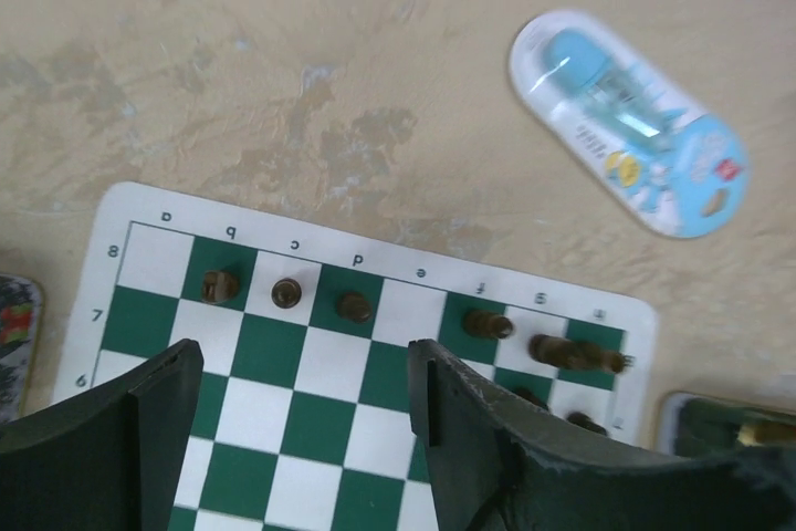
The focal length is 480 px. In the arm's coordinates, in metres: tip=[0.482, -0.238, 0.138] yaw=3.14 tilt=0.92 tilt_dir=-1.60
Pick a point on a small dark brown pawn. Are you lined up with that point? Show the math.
Small dark brown pawn: at (287, 290)
Spot straight below the gripper: (312, 333)
Error right in the picture: about -0.013 m
Error up in the picture: about 0.024 m
Picture right, in the arm's axes = (cos(yaw), sin(yaw)) = (cos(3.14), sin(3.14)) = (-1.000, 0.002)
Picture up, in the arm's axes = (-sin(yaw), cos(yaw)) = (-0.002, -1.000)
Move = error right * picture right + error up * picture up = -0.013 * (-1.000, 0.002) + 0.024 * (-0.002, -1.000) = (0.013, -0.024) m
Goal = tip + move = (0.482, -0.238) + (0.013, -0.024) = (0.495, -0.262) m
Distance to move = sqrt(0.013^2 + (-0.024)^2) = 0.027 m
Lined up (within 0.02 m)? 0.027 >= 0.02, so no
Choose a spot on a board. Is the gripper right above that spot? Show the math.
Board: at (303, 454)
Spot straight below the gripper: (312, 333)
Error right in the picture: about -0.004 m
Error up in the picture: about -0.068 m
Picture right, in the arm's axes = (cos(yaw), sin(yaw)) = (cos(3.14), sin(3.14)) = (-1.000, 0.002)
Picture up, in the arm's axes = (-sin(yaw), cos(yaw)) = (-0.002, -1.000)
Move = error right * picture right + error up * picture up = -0.004 * (-1.000, 0.002) + (-0.068) * (-0.002, -1.000) = (0.004, 0.068) m
Goal = tip + move = (0.482, -0.238) + (0.004, 0.068) = (0.486, -0.170) m
Distance to move = sqrt(0.004^2 + 0.068^2) = 0.068 m
Lined up (within 0.02 m)? 0.068 >= 0.02, so no
